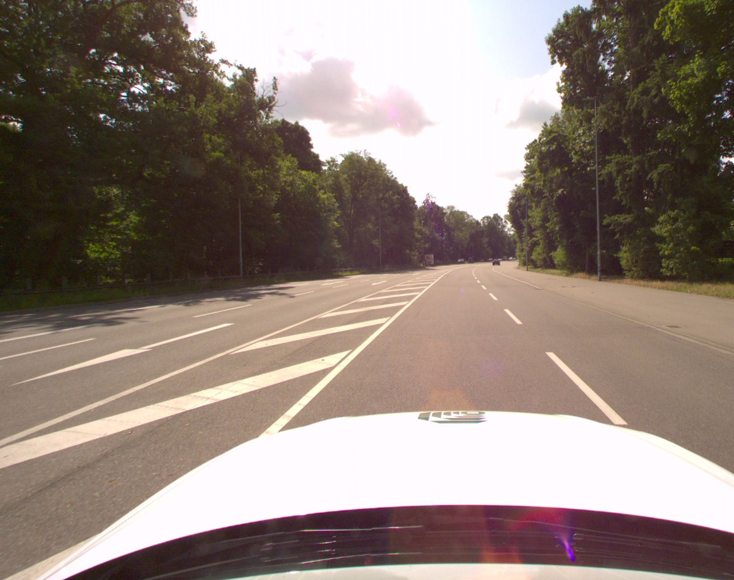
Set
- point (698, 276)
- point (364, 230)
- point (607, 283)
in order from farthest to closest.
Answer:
point (364, 230) → point (607, 283) → point (698, 276)

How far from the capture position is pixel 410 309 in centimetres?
1257

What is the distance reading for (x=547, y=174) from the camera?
31752mm

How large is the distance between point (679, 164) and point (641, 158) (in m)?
1.95

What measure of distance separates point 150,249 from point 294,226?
14.0 metres

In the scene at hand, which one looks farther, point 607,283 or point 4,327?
point 607,283

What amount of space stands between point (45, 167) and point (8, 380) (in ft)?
80.6

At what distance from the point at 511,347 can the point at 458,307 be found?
19.8ft

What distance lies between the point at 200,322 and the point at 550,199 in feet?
101

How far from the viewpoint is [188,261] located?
123 ft

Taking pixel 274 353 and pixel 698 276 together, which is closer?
pixel 274 353

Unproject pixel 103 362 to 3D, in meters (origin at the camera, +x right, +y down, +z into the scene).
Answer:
(-3.74, 1.02, 7.03)

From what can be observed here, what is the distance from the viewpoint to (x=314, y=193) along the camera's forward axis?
46613 mm

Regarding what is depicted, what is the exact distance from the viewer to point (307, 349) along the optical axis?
7.26 metres

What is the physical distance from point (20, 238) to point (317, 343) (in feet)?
86.6

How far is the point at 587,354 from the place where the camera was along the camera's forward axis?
603 centimetres

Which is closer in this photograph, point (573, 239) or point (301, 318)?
point (301, 318)

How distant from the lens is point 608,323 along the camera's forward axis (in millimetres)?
8940

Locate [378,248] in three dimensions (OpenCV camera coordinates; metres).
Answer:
(2.19, -6.47, 65.26)

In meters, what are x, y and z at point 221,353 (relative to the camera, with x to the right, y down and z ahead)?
(-2.26, 0.99, 7.37)

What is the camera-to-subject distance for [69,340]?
9.41m

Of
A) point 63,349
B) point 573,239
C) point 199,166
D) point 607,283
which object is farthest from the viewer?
point 573,239

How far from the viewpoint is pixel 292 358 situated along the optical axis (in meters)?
6.80
